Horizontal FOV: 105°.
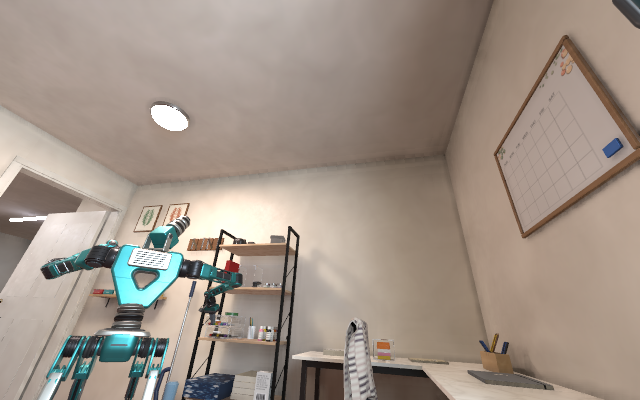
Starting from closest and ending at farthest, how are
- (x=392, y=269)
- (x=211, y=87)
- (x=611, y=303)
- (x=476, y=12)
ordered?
(x=611, y=303)
(x=476, y=12)
(x=211, y=87)
(x=392, y=269)

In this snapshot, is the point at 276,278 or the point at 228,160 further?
the point at 228,160

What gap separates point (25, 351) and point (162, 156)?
86.40 inches

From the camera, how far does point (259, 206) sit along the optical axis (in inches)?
103.01

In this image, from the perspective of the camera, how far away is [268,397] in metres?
1.533

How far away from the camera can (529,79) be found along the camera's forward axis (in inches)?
40.72

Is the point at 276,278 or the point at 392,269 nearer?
the point at 392,269

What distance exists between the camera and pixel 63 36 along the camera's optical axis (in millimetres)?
1547

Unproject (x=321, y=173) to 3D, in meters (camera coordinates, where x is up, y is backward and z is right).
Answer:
(0.280, -2.622, 0.016)

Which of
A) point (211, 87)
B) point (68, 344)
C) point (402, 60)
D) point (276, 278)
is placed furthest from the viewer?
point (276, 278)

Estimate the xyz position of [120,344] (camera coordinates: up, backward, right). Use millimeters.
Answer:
(-642, -1104, -887)

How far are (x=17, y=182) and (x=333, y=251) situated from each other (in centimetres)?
435.2

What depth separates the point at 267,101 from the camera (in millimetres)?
1920

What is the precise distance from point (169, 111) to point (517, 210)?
7.881 feet

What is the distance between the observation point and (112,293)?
241.3 centimetres

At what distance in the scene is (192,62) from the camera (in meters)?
1.661

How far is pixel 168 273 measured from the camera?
1332 mm

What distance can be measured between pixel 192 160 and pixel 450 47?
250.3cm

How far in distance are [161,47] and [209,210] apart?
63.56 inches

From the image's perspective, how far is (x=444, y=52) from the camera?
152.3 centimetres

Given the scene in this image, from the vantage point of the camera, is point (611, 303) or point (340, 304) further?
point (340, 304)

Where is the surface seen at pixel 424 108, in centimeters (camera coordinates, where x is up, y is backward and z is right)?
(70.3, -190.8, 80.3)

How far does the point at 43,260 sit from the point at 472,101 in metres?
4.493
